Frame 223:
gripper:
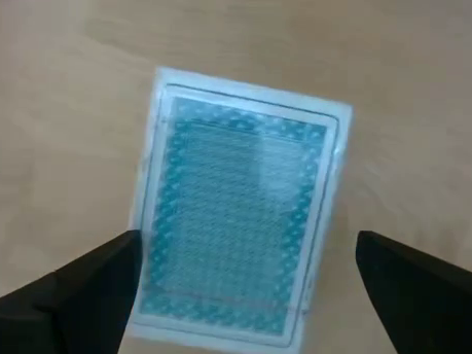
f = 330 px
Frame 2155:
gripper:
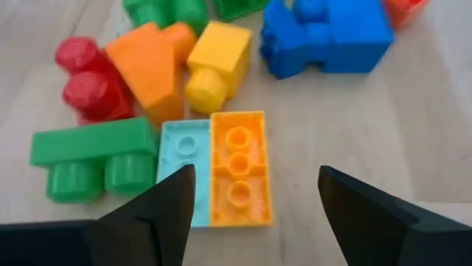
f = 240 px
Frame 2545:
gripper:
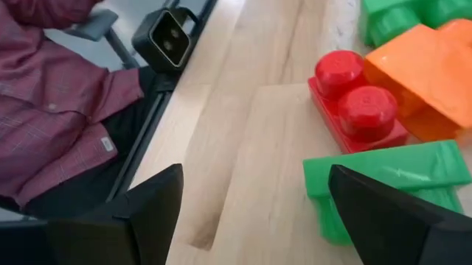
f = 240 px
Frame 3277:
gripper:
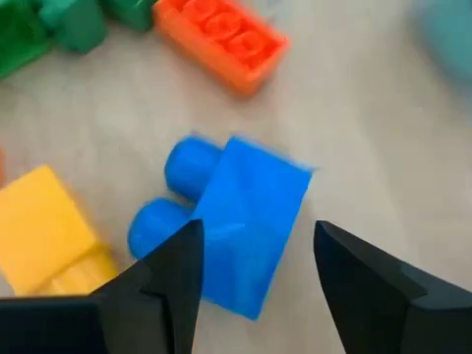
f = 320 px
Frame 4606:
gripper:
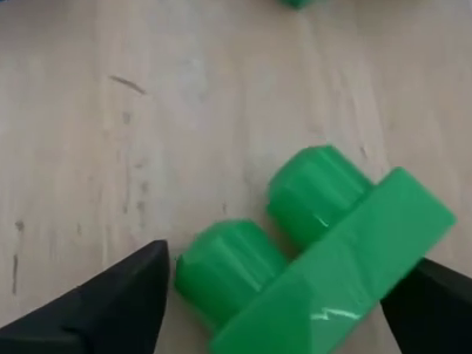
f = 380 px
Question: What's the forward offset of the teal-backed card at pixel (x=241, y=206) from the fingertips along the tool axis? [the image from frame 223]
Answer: 9 mm

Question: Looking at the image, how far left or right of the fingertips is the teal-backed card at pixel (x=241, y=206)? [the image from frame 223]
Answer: left 2 mm

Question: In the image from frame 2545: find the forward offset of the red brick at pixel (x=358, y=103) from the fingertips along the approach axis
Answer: 18 mm

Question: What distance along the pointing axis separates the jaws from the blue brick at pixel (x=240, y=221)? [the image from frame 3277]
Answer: 9 mm

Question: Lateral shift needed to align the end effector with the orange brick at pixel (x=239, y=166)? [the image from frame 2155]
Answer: left 9 mm

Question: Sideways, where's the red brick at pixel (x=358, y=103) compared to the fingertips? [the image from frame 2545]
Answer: right 48 mm

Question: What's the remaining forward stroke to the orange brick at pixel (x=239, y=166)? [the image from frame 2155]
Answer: 24 mm

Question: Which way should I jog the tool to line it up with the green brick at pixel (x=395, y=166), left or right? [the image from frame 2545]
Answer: right

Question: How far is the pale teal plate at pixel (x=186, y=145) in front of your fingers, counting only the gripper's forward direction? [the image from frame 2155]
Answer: 40 mm

